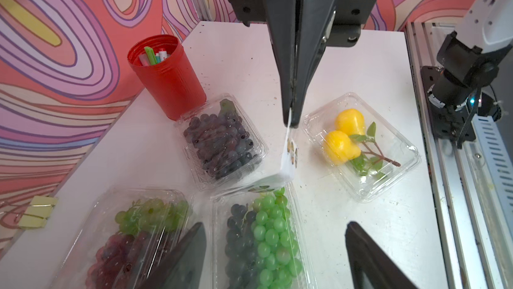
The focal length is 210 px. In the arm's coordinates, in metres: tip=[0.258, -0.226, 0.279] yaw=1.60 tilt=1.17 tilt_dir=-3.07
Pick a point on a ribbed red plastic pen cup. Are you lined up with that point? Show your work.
Ribbed red plastic pen cup: pixel (170, 89)
Where the gripper would land if lowered vertically: (295, 278)
Error right in the picture ≈ -0.244 m
Error up in the picture ≈ 0.303 m
Picture right, in the arm's axes = (cos(yaw), sin(yaw)) = (cos(1.60), sin(1.60)) = (-0.029, 1.000)
Picture up, in the arm's axes = (-sin(yaw), cos(yaw)) = (-1.000, -0.029)
Move = error right × picture right + error up × picture up = -0.244 × (-0.029, 1.000) + 0.303 × (-1.000, -0.029) = (-0.296, -0.253) m
New position = tip + move = (0.258, -0.226) + (-0.296, -0.253) = (-0.038, -0.479) m
Length of the move = √((-0.296)² + (-0.253)²) = 0.389 m
Lined up (within 0.02 m)? 0.389 ≥ 0.02, so no
